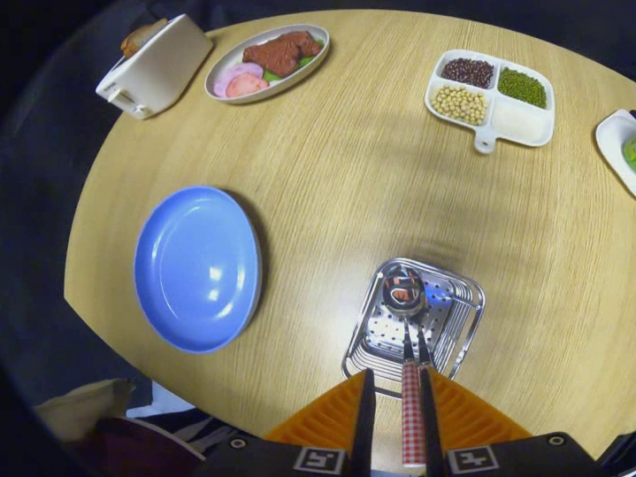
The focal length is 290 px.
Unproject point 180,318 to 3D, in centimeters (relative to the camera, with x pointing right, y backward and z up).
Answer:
(-17.9, -32.3, -10.5)

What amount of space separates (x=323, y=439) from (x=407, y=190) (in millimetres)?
254

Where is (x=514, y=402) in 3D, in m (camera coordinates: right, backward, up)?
(0.186, -0.198, -0.193)

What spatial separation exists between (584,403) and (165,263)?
547mm

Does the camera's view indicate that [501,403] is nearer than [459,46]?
Yes

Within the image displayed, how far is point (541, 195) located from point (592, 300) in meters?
0.142

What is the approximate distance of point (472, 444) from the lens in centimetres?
5.9

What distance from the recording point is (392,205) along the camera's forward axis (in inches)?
10.85

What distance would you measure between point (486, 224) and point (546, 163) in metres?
0.114

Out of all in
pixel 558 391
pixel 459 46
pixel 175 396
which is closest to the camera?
pixel 558 391

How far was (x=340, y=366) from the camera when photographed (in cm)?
26.0

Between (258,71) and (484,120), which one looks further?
(258,71)

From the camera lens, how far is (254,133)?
13.59 inches

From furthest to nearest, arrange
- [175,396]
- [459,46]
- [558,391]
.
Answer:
1. [175,396]
2. [459,46]
3. [558,391]

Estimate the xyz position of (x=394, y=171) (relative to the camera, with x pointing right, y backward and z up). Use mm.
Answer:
(74, -282, 80)

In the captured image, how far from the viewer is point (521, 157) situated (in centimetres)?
24.1

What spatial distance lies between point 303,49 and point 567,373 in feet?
1.857

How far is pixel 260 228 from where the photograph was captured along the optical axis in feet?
1.035

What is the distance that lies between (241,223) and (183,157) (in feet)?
0.598

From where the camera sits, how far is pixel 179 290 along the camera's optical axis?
0.331 metres

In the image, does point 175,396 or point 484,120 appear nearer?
point 484,120

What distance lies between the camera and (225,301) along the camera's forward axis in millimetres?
306

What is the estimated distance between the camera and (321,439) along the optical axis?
0.077m
